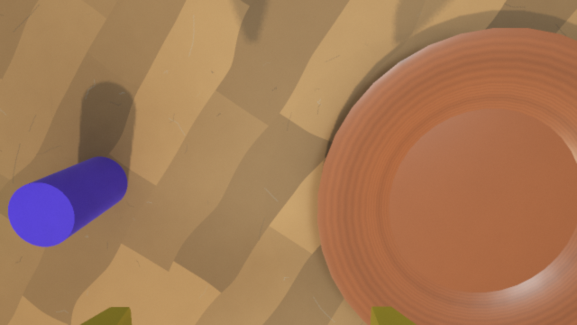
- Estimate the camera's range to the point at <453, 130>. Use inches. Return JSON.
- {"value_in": 9.1}
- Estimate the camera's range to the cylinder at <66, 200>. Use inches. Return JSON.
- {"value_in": 7.3}
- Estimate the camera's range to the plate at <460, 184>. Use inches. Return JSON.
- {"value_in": 9.4}
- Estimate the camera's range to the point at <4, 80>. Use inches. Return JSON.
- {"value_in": 9.3}
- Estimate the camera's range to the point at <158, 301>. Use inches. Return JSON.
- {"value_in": 10.2}
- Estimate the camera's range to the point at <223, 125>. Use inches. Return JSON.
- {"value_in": 9.4}
